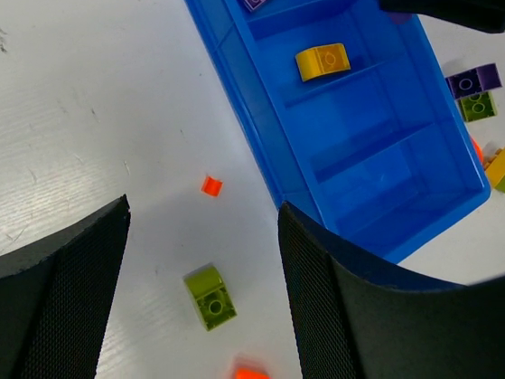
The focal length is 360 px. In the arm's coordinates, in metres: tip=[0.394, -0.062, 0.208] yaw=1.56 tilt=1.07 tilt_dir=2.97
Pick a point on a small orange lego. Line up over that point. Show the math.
Small orange lego: at (210, 184)
Spot straight below the gripper: (151, 215)
Error right in the image ~ 0.057 m
Error up in the image ~ 0.032 m
Image right, in the arm's axes = (cos(yaw), sin(yaw)) = (cos(1.56), sin(1.56)) = (0.011, 1.000)
Image up, in the arm's axes = (-sin(yaw), cos(yaw)) = (-1.000, 0.011)
Move = error right * image right + error up * image up = 0.057 * (0.011, 1.000) + 0.032 * (-1.000, 0.011) = (-0.031, 0.057) m
New position = tip + move = (0.394, -0.062) + (-0.031, 0.057) = (0.363, -0.005) m
Distance to move = sqrt((-0.031)**2 + 0.057**2) = 0.065 m
Lined up already (within 0.02 m)? 0.065 >= 0.02, so no
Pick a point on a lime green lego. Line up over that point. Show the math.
Lime green lego: at (210, 296)
Spot straight below the gripper: (151, 215)
Error right in the image ~ 0.056 m
Error up in the image ~ -0.073 m
Image right, in the arm's axes = (cos(yaw), sin(yaw)) = (cos(1.56), sin(1.56)) = (0.011, 1.000)
Image up, in the arm's axes = (-sin(yaw), cos(yaw)) = (-1.000, 0.011)
Move = error right * image right + error up * image up = 0.056 * (0.011, 1.000) + (-0.073) * (-1.000, 0.011) = (0.074, 0.055) m
New position = tip + move = (0.394, -0.062) + (0.074, 0.055) = (0.468, -0.007) m
Distance to move = sqrt(0.074**2 + 0.055**2) = 0.092 m
Lined up already (within 0.02 m)? 0.092 >= 0.02, so no
